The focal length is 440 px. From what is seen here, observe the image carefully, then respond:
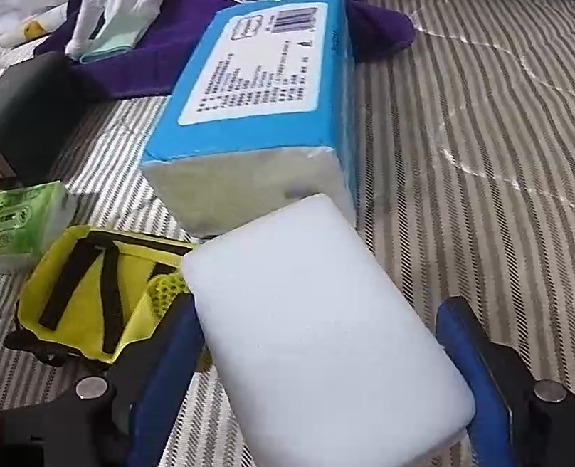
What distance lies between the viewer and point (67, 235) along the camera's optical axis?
0.218m

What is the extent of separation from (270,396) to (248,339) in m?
0.016

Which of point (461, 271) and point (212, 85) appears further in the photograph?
point (212, 85)

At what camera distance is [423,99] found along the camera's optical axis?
258 mm

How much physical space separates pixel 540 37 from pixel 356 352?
1.018 ft

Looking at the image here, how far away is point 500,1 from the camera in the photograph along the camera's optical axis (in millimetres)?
321

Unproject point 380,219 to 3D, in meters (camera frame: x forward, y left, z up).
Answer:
(0.212, -0.045, 0.007)

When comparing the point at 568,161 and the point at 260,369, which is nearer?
the point at 260,369

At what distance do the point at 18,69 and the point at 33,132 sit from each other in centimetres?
8.0

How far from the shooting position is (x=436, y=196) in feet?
0.693

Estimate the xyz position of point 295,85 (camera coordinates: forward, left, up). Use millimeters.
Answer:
(190, -3, 66)

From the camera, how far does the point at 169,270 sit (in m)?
0.201

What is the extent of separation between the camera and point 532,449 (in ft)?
0.209

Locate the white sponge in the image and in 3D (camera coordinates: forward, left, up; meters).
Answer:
(324,365), at (0.098, -0.008, -0.030)

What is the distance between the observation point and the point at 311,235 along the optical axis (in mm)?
122

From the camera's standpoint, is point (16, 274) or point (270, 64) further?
point (16, 274)

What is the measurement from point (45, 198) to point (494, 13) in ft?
1.227

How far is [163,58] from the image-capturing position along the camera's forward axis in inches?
12.12
